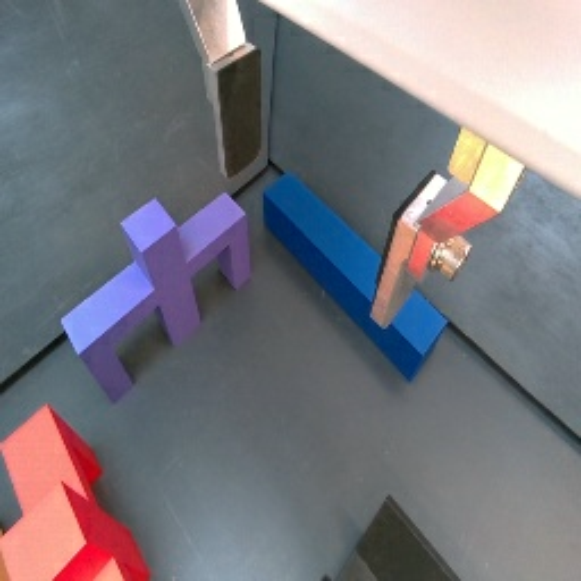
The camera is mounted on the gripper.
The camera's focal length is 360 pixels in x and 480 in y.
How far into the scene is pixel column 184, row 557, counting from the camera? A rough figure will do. 25 centimeters
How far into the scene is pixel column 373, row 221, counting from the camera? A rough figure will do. 37 centimeters
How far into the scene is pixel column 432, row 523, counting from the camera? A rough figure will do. 26 centimeters
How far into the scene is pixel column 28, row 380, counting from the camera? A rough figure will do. 32 centimeters
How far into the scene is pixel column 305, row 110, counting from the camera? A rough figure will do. 42 centimeters
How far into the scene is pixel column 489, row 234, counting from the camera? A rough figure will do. 32 centimeters
